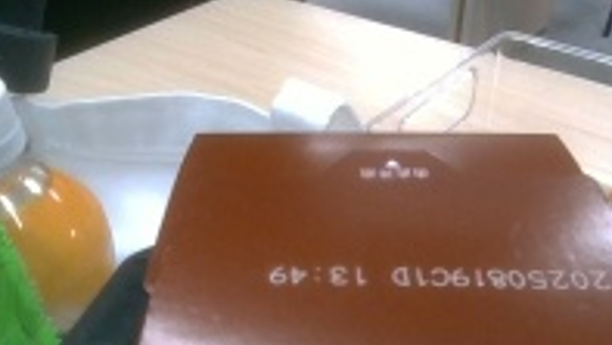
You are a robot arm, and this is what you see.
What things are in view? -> There is a brown box with printed text, a bottle of orange liquid, something bright green, a white item, and a clear plastic object on a wooden surface.
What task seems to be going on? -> Someone or a robot seems to be handling packaged items at a table.
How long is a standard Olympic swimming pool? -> A standard Olympic swimming pool is 50 metres long.
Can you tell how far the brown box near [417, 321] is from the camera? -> 69 mm
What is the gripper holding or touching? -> Apparently a brown box
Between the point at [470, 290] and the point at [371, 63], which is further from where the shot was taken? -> The point at [371, 63]
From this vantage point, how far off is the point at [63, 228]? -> 175 mm
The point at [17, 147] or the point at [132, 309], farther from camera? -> The point at [17, 147]
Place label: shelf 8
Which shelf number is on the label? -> Shelf 8
